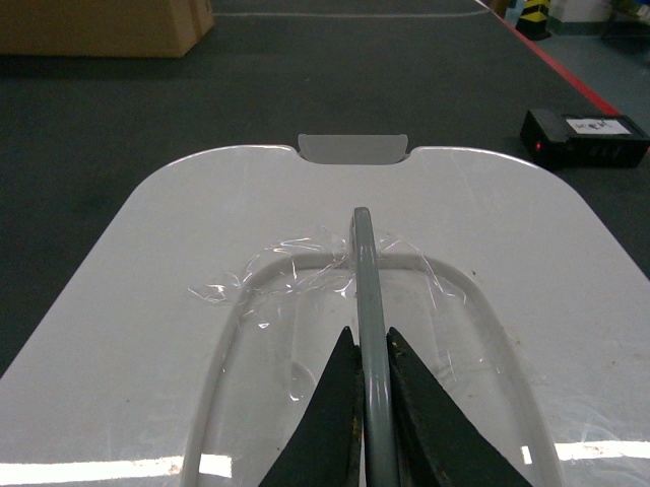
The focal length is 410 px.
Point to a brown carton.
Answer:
[103, 25]

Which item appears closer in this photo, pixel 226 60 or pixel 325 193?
pixel 325 193

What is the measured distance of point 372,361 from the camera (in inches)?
3.30

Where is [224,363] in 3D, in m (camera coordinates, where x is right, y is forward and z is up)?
(-0.034, 0.132, -0.036)

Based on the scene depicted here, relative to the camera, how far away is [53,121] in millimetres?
646

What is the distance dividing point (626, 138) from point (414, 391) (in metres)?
0.595

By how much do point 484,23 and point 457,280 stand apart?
1153 mm

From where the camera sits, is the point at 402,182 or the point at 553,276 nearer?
the point at 553,276

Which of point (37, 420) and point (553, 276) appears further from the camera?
point (553, 276)

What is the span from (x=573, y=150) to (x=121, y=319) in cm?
56.2

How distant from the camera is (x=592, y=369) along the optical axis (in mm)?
127

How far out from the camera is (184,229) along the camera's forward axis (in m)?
0.178

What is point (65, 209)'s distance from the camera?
0.474 metres

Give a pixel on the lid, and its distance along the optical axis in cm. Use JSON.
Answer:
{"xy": [153, 335], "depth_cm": 13.6}

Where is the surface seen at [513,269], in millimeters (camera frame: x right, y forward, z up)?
(73, 163, -7)

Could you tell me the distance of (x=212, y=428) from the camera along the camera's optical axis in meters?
0.116

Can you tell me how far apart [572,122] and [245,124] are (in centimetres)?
46.9

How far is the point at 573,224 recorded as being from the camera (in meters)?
0.182

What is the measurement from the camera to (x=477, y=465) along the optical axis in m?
0.060
